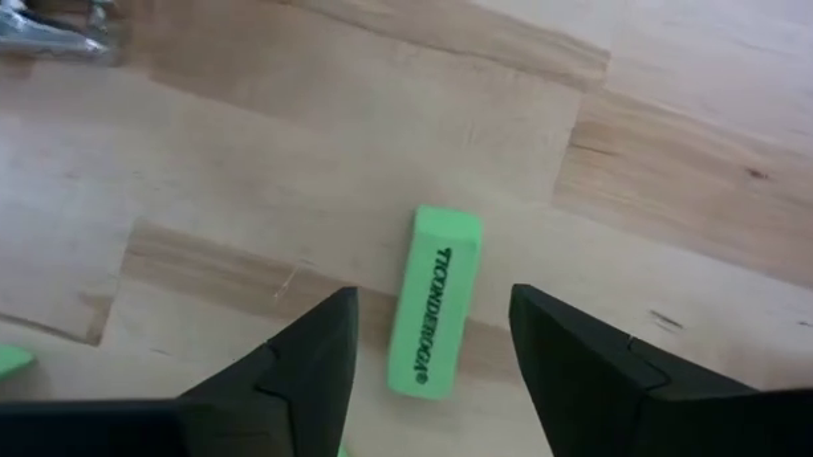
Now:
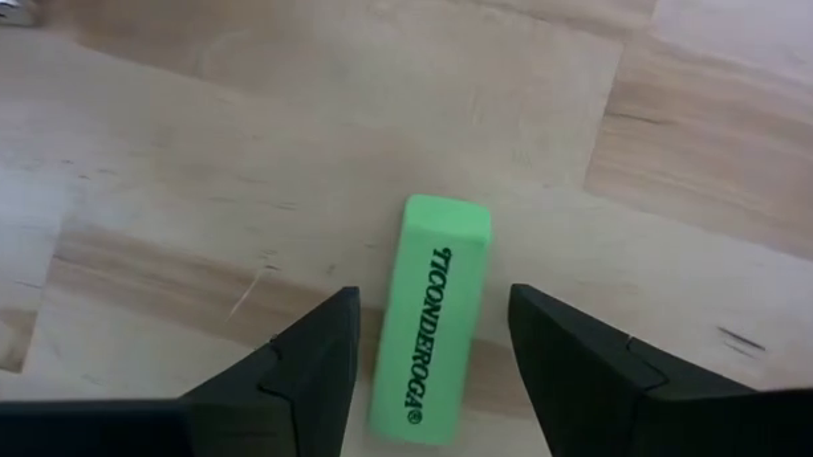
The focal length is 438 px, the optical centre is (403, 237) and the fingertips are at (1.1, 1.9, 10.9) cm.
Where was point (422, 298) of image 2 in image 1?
[428, 287]
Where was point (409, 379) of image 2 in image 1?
[417, 348]
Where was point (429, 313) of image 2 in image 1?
[433, 298]
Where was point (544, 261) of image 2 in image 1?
[521, 259]
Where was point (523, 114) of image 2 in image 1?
[505, 144]
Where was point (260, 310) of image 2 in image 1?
[299, 296]
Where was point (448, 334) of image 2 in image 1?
[448, 314]
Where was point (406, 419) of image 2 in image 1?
[415, 379]
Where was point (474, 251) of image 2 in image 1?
[469, 251]
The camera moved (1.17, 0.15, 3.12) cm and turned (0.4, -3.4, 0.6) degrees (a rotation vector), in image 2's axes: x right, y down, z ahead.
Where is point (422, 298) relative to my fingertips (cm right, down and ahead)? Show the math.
In image 1: (428, 287)
Lens distortion: small
Corrected for the turn = (428, 287) rotated by (-0.4, 3.4, -0.6) degrees = (455, 290)
Shift in x = 455 - 422 = 33 px
Pixels from centre = 455 - 403 = 52 px
Depth = (focal length · move right - pixels from centre · move ahead) / shift = (438 · 1.17 - 52 · 3.12) / 33 = (512.46 - 162.24) / 33 = 350.22 / 33 = 10.6 cm
Right of the camera = (x - centre x) · depth / focal length = (422 - 403) · 10.6 / 438 = 0.5 cm
Down from the camera = (y - centre y) · depth / focal length = (298 - 237) · 10.6 / 438 = 1.5 cm
Offset = (right, down, depth) - fingertips = (0.5, 1.5, 10.6) - (1.1, 1.9, 10.9) = (-0.6, -0.4, -0.3) cm
Between the fingers? yes
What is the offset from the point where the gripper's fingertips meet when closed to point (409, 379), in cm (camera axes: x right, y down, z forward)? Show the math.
In image 1: (417, 348)
Lens distortion: small
Corrected for the turn = (417, 348) rotated by (-0.4, 3.4, -0.6) degrees = (444, 351)
Shift in x = 444 - 409 = 35 px
Pixels from centre = 444 - 403 = 41 px
Depth = (focal length · move right - pixels from centre · move ahead) / shift = (438 · 1.17 - 41 · 3.12) / 35 = (512.46 - 127.92) / 35 = 384.54 / 35 = 11.0 cm
Right of the camera = (x - centre x) · depth / focal length = (409 - 403) · 11.0 / 438 = 0.2 cm
Down from the camera = (y - centre y) · depth / focal length = (379 - 237) · 11.0 / 438 = 3.6 cm
Offset = (right, down, depth) - fingertips = (0.2, 3.6, 11.0) - (1.1, 1.9, 10.9) = (-0.9, 1.7, 0.1) cm
Between the fingers? maybe
